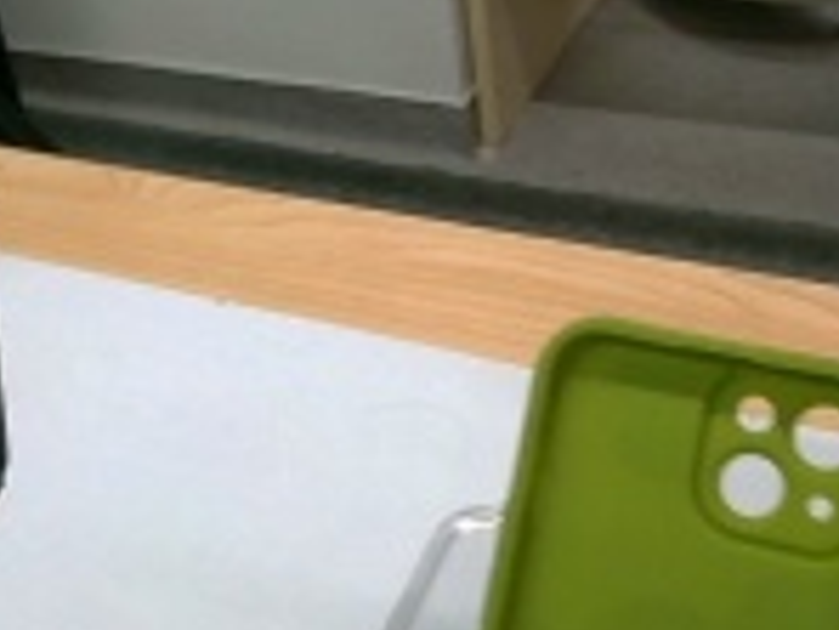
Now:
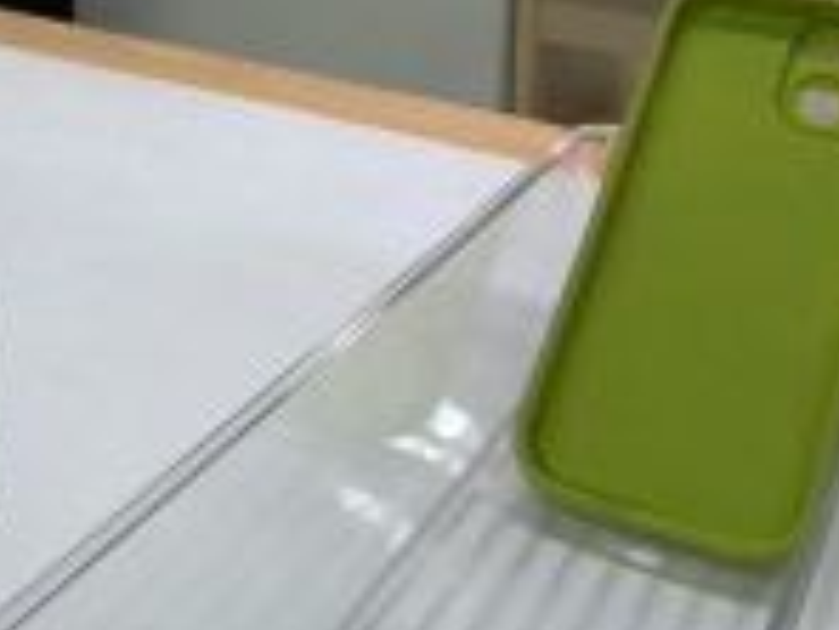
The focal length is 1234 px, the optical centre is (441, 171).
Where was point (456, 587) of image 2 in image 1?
out of view
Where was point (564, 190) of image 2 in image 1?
[439, 612]
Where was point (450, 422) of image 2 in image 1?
out of view
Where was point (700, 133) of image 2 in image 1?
[599, 539]
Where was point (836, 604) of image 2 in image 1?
out of view
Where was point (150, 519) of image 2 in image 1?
out of view
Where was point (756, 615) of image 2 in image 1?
out of view
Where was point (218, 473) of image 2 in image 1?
out of view
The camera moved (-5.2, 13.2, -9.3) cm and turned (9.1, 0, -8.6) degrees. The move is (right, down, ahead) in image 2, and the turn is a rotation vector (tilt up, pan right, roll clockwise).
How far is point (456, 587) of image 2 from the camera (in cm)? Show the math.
Same point in image 1: out of view, so can't triangulate
Depth ≈ 27.9 cm
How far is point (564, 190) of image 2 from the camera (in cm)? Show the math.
Same point in image 1: (439, 612)
Lens distortion: small
Without the rotation = (439, 612) rotated by (-9.1, 0, 8.6) degrees = (353, 842)
Disparity in y = 842 − 190 = 652 px
Pixels from centre = 842 − 171 = 671 px
Depth = (focal length × move down − pixels from centre × move ahead) ÷ disparity = (1234 × 13.2 − 671 × (-9.3)) ÷ 652 = (16288.8 − (-6240.3)) ÷ 652 = 22529.1 ÷ 652 = 34.6 cm
